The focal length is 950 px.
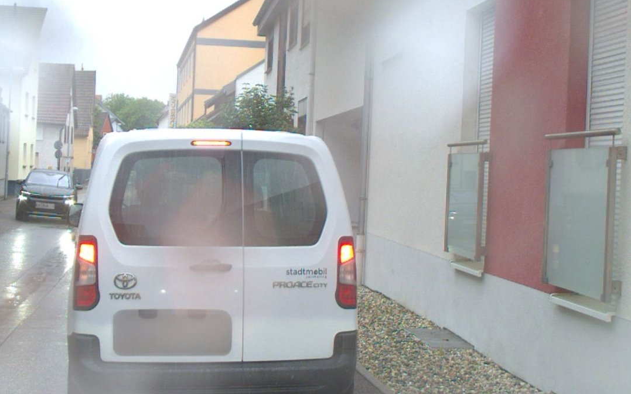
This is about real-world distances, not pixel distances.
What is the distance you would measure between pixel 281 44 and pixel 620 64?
69.9 ft

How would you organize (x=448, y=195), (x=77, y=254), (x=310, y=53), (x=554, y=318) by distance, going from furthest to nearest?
(x=310, y=53) > (x=448, y=195) > (x=554, y=318) > (x=77, y=254)

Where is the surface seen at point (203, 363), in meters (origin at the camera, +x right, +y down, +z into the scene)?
(-0.63, 0.90, 5.33)

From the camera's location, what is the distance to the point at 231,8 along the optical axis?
53.9 m

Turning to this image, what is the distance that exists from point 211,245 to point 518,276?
3377 mm

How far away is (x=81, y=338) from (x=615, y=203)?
364 cm

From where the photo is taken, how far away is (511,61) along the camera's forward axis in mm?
8270

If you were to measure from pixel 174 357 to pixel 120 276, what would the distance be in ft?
1.78

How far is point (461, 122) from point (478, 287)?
1685 mm

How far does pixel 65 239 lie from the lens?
17.3 ft

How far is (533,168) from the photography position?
7.70 metres

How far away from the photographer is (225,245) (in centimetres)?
547

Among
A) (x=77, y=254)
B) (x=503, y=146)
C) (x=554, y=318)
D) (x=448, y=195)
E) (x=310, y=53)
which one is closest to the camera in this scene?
(x=77, y=254)

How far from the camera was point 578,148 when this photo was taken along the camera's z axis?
22.9 feet

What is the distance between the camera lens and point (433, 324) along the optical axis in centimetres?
1011

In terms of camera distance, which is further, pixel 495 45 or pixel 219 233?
pixel 495 45

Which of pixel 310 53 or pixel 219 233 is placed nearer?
pixel 219 233

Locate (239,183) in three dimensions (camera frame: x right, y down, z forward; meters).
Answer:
(-0.44, -0.07, 5.49)

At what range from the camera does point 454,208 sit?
958 centimetres

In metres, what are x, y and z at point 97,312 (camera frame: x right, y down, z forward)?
(-1.24, 0.63, 5.34)

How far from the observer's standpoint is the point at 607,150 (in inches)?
263

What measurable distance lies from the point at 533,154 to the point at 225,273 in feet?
10.7

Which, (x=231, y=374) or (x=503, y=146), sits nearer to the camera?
(x=231, y=374)
